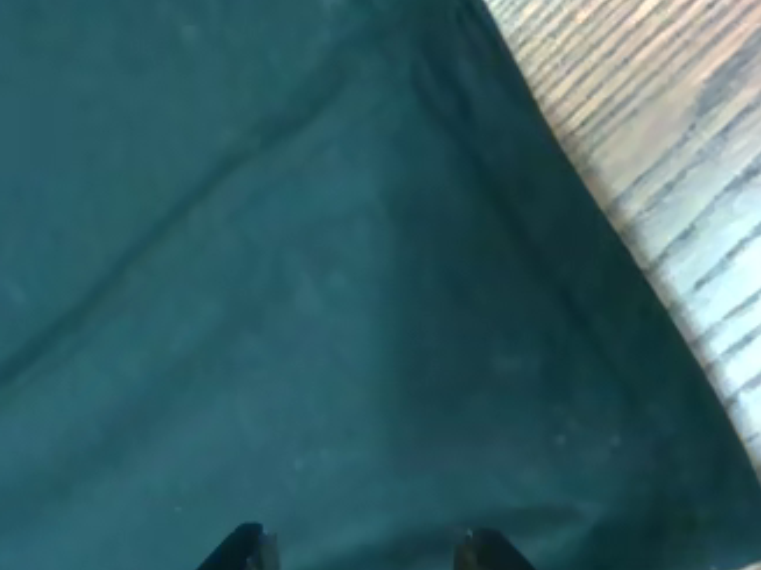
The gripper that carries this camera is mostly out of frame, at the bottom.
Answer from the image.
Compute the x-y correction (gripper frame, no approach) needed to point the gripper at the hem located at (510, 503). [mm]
right 40; down 68
